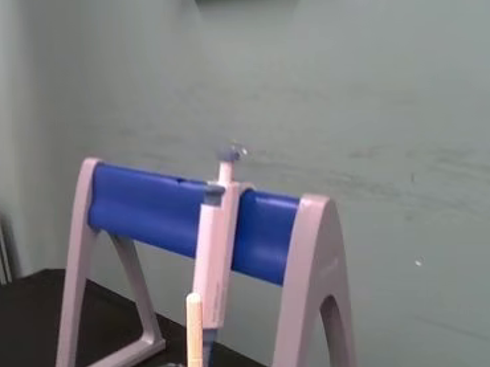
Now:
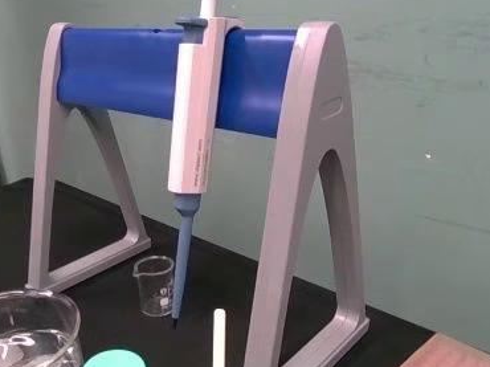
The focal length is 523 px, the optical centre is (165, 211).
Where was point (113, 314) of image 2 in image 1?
out of view
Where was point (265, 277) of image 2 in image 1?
out of view
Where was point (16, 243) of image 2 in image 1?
[40, 339]
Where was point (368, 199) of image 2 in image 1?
[365, 298]
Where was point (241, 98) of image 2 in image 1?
[253, 248]
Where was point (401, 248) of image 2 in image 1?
[398, 345]
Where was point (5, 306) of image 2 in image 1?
out of view
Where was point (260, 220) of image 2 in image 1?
[264, 311]
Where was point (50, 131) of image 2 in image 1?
[82, 252]
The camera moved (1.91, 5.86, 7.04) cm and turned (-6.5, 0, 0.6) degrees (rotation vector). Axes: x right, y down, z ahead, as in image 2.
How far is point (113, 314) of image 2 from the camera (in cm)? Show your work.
Match in image 1: out of view, so can't triangulate
Depth ≈ 52.8 cm
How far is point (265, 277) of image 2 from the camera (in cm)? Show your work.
Match in image 1: out of view, so can't triangulate
Depth ≈ 34.8 cm
